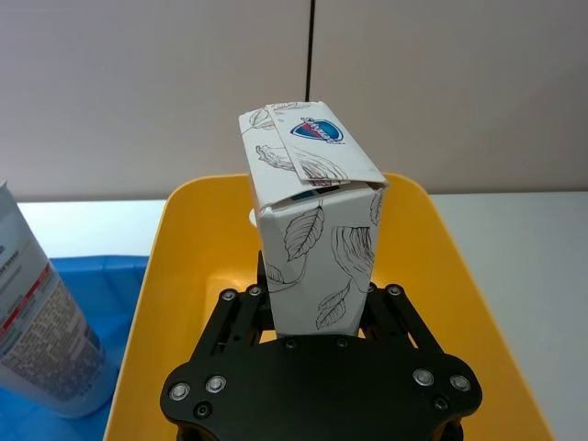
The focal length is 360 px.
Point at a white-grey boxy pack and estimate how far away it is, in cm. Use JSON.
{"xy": [319, 187], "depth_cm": 9.2}
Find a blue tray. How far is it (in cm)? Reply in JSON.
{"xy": [105, 282], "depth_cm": 28.1}
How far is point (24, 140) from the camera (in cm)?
37.6
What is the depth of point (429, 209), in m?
0.263
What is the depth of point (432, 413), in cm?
9.3
